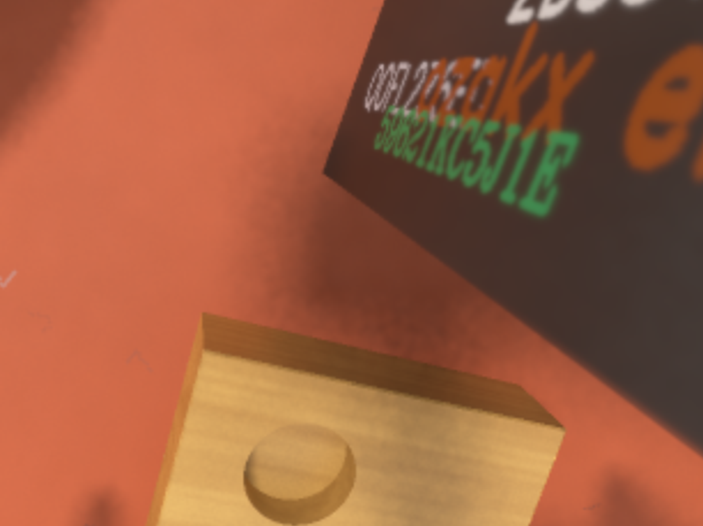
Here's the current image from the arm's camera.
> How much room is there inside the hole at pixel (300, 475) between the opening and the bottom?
0.4 inches
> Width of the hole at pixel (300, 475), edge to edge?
0.9 inches
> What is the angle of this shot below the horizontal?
72°
